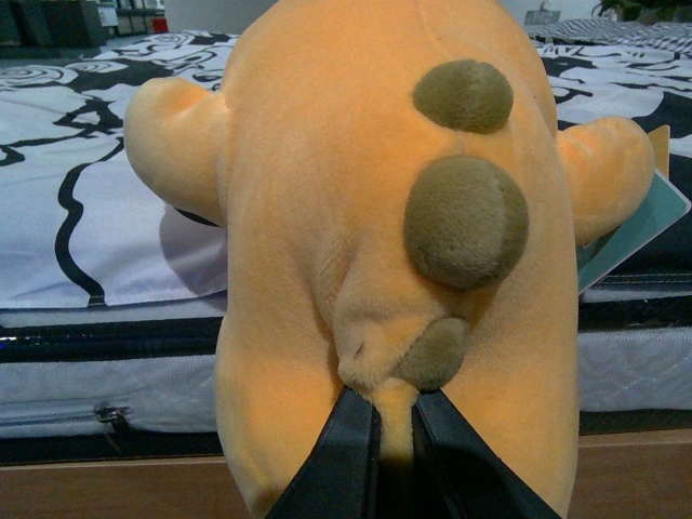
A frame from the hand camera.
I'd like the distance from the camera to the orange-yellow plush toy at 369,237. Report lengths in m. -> Its depth is about 0.08 meters.
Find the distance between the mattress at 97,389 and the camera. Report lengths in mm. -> About 206 millimeters.
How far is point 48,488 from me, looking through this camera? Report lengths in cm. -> I'd estimate 23 centimeters.
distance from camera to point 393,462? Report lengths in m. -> Looks like 0.08 meters.
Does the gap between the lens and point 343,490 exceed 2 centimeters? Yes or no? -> yes
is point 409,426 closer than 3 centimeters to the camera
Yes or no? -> no
